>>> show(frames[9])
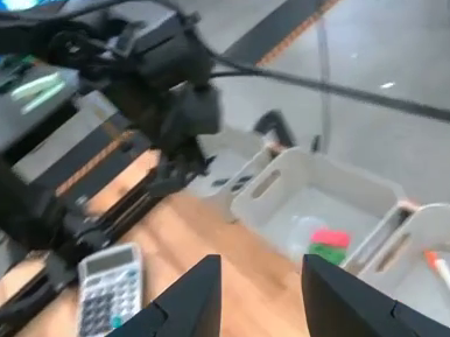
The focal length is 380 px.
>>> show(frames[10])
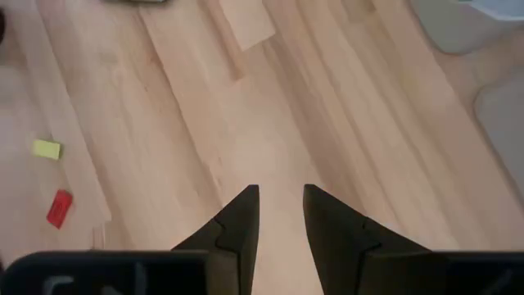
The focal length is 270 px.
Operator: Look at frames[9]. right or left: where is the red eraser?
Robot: right
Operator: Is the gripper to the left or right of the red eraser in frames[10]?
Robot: right
